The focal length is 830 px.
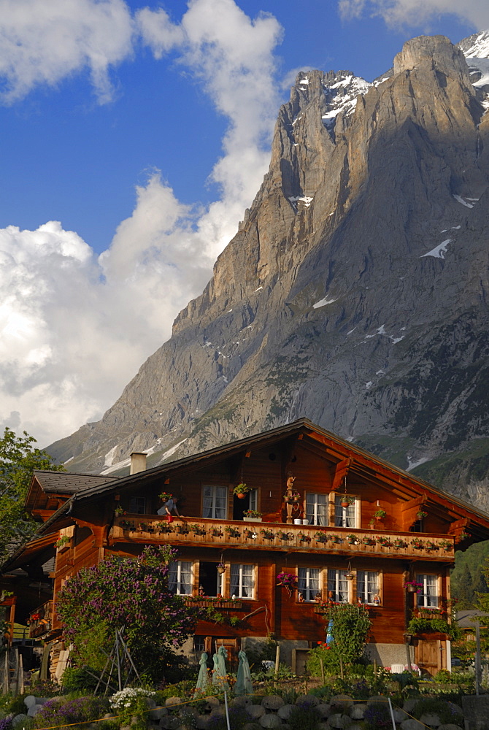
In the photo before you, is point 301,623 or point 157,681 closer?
point 157,681

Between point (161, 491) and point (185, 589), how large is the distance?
169 inches

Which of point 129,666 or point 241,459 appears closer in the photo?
point 129,666

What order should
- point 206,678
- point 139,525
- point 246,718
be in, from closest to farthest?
point 246,718 → point 206,678 → point 139,525

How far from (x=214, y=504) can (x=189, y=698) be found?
13787 mm

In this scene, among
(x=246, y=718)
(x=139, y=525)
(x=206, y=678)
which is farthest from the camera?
(x=139, y=525)

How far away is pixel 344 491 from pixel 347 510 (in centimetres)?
89

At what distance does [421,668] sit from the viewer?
115 feet

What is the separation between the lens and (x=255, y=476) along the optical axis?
37750mm

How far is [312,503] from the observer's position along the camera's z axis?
38.0 metres

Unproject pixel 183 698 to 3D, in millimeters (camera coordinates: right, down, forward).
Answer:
(-1712, 9357, 23406)

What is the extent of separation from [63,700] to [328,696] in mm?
7450

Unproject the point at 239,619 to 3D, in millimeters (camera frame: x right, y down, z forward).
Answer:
(-196, 10491, 34375)

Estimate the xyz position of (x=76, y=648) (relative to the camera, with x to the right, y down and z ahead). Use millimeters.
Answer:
(-5586, 9414, 27672)

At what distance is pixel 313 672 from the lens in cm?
3142

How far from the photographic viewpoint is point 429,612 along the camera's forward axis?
36.3 meters

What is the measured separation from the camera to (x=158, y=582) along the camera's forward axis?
27.3 meters

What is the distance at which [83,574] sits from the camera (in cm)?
2823

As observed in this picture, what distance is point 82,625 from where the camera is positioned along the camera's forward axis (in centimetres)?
2680

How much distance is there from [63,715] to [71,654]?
15.9 feet

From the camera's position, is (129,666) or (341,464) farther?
(341,464)

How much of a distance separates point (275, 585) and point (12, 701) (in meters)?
13.5

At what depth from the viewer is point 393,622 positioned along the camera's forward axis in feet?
118
